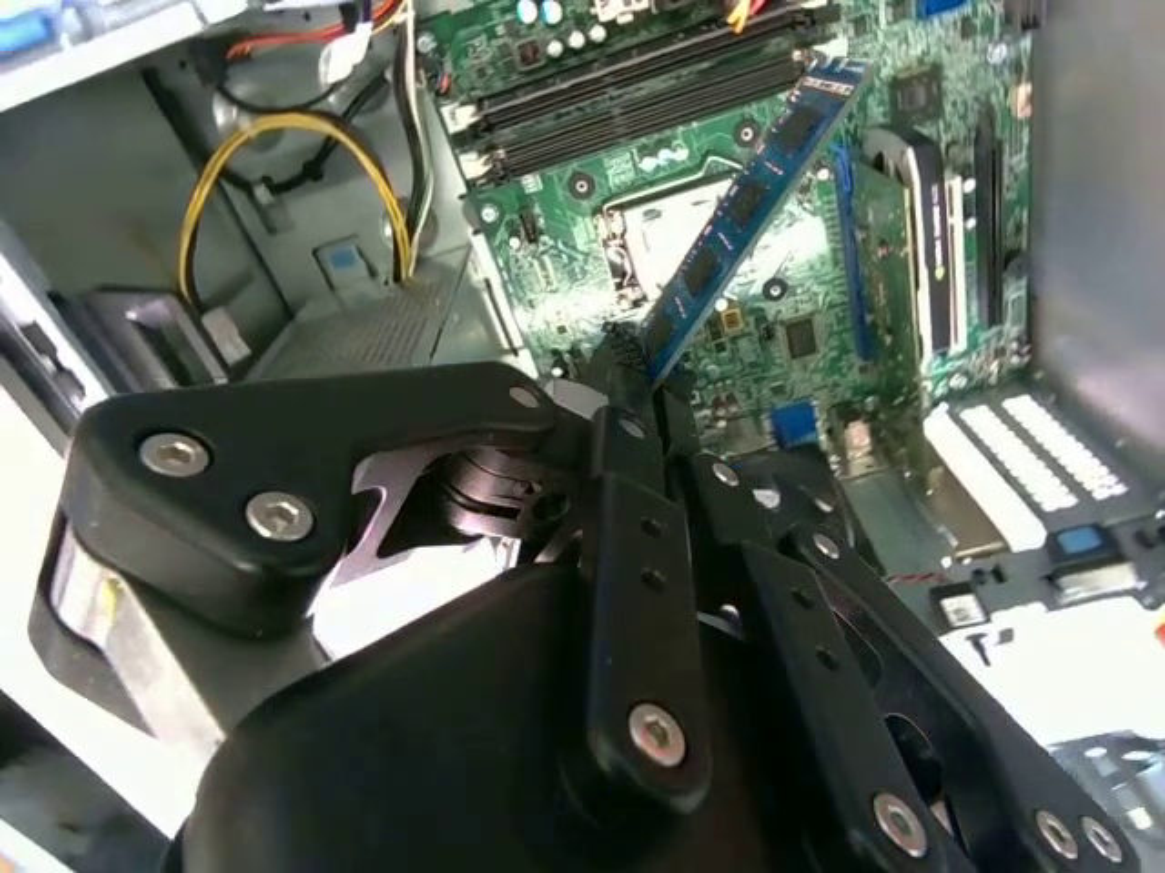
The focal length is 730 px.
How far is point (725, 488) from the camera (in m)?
0.121
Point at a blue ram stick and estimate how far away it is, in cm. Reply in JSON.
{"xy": [830, 82], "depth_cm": 14.4}
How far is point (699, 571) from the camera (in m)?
0.107
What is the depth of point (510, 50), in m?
0.291
